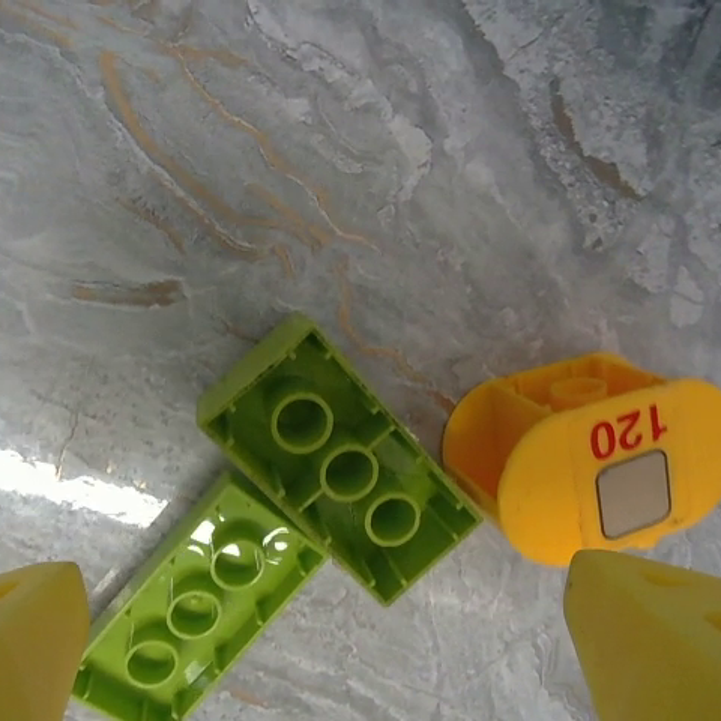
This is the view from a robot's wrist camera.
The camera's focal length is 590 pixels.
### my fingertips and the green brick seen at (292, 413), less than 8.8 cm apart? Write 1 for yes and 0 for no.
1

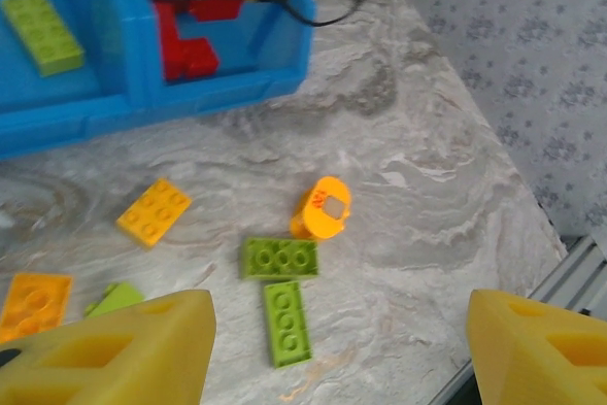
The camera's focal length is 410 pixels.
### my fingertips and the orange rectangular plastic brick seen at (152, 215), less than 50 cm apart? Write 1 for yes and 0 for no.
1

